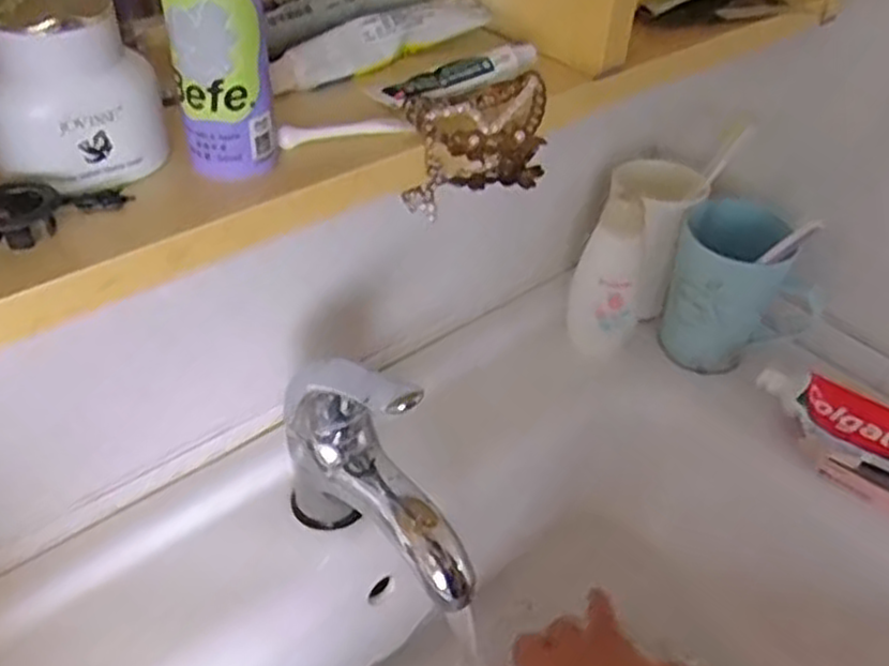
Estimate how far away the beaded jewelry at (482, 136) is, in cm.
37.5
